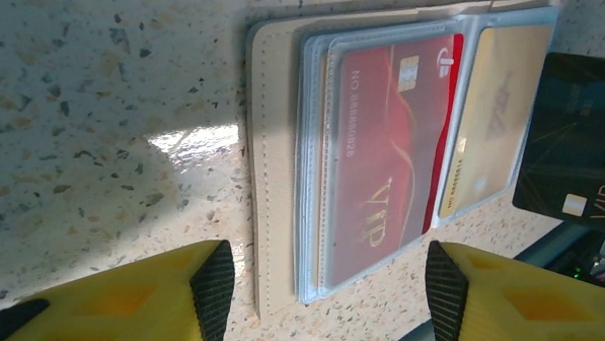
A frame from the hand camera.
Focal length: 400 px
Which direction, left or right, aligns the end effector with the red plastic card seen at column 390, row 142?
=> From what I can see, right.
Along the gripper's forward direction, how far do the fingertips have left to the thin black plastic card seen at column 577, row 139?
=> 0.097 metres ahead.
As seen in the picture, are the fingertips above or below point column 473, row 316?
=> The fingertips appear above point column 473, row 316 in the picture.
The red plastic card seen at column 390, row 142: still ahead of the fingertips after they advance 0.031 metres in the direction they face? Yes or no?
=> yes
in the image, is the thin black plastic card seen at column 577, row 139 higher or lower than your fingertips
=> The thin black plastic card seen at column 577, row 139 is higher in the image.
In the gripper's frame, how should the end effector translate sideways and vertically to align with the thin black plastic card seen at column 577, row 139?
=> Move the gripper 0.118 metres to the right and 0.022 metres down.
